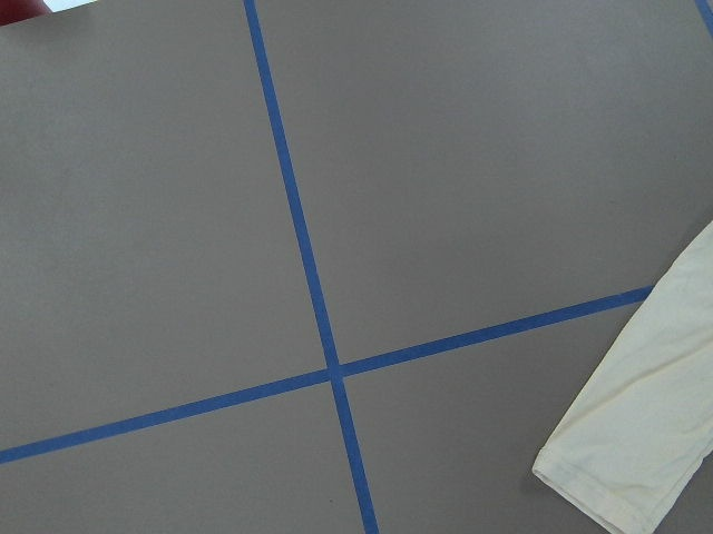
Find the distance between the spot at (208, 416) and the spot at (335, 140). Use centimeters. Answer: 25.3 cm
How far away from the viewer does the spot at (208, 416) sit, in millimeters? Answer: 409 mm
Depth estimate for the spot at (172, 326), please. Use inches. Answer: 16.7 in
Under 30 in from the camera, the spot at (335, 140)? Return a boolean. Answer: true
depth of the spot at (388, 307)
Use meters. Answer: 0.421 m
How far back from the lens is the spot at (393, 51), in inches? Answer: 18.5 in
